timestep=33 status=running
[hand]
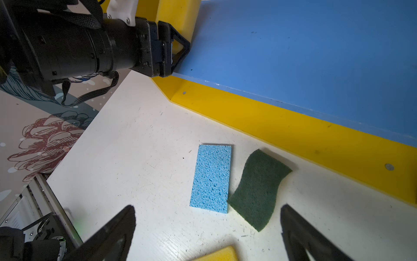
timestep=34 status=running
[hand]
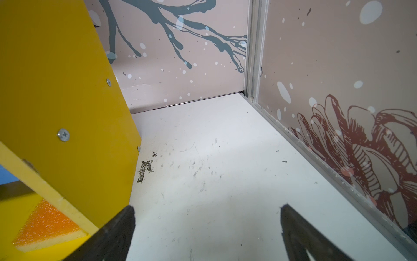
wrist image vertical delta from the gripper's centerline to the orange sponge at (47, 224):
87 mm down
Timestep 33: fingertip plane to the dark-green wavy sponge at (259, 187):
122 mm
